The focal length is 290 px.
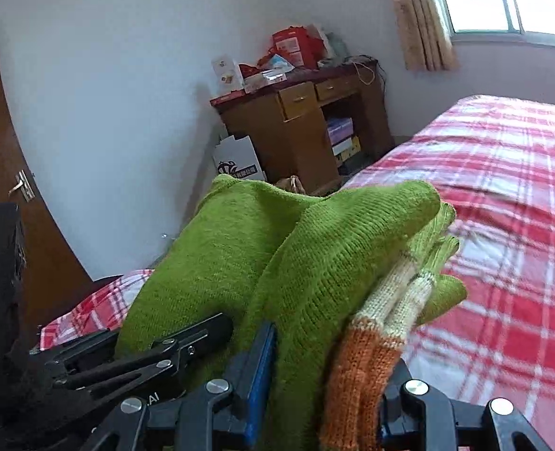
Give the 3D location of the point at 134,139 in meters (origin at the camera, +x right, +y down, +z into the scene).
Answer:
(-0.799, -0.487, 1.443)

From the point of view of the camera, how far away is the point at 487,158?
0.410 meters

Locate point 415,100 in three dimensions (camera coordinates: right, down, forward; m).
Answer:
(0.972, -0.946, 1.837)

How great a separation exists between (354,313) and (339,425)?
0.116ft

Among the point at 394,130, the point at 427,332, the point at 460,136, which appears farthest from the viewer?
the point at 394,130

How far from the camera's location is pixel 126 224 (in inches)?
58.57

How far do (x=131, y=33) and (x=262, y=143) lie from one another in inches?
42.14

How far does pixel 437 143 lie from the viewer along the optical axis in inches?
21.26

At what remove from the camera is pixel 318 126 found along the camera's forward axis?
157.2cm

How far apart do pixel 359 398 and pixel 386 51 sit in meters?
2.299

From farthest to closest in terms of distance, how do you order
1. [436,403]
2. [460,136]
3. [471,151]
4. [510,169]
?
1. [460,136]
2. [471,151]
3. [510,169]
4. [436,403]

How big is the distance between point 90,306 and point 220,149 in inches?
57.41

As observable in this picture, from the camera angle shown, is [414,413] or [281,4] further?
[281,4]

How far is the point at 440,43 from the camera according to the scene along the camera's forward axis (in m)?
1.409

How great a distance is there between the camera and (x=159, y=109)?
4.924ft

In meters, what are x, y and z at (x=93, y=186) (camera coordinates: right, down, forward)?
(-0.988, -0.229, 1.333)

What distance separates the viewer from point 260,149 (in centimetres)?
166.4

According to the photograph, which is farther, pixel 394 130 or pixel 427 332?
pixel 394 130

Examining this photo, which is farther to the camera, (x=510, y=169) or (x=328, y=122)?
(x=328, y=122)

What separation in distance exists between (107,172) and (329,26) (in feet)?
6.358

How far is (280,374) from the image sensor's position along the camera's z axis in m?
0.088

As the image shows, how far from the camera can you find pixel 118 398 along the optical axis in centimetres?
8.3

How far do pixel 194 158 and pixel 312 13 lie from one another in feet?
5.194
